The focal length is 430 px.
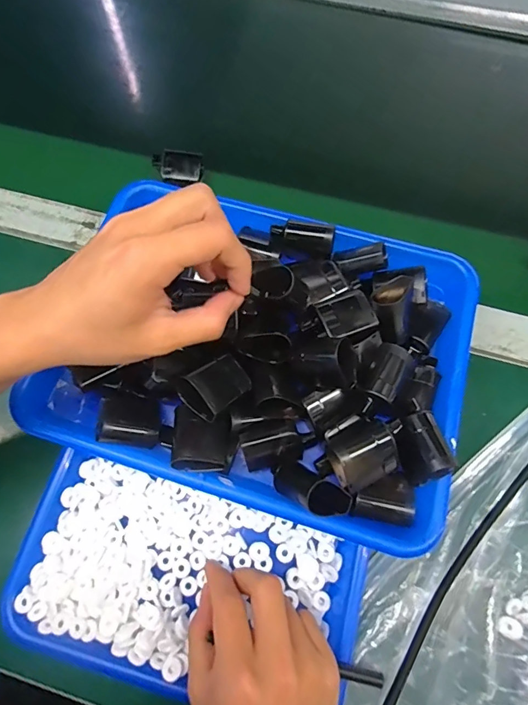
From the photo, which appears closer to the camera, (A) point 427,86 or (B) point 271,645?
(B) point 271,645

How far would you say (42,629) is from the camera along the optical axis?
0.983ft

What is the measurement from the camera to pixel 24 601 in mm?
308

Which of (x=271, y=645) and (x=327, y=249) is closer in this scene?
(x=271, y=645)

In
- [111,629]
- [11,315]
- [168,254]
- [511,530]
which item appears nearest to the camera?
[168,254]

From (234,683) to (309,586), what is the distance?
0.347 ft

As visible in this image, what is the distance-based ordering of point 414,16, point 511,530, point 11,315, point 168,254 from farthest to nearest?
point 414,16 > point 511,530 > point 11,315 > point 168,254

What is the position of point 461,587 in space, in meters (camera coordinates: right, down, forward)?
(0.143, 0.171, 0.318)

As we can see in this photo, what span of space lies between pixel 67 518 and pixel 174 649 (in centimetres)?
12.4

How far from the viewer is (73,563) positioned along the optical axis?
12.75 inches

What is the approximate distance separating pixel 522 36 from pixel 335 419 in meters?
0.604

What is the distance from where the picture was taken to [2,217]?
461mm

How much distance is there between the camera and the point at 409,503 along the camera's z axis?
0.987ft

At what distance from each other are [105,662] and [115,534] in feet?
0.265

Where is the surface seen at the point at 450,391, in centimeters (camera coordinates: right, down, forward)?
(14.2, 3.0, 33.4)

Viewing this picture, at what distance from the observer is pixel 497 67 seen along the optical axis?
0.597 meters

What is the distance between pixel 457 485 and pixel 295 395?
158mm

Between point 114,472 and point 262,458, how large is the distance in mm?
129

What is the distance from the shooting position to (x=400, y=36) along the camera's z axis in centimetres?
65.2

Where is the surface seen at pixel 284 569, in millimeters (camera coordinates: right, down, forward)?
(15, 167, 332)

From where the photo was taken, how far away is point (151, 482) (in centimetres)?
35.1

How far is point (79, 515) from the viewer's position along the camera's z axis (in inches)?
13.21

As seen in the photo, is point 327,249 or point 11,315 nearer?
point 11,315
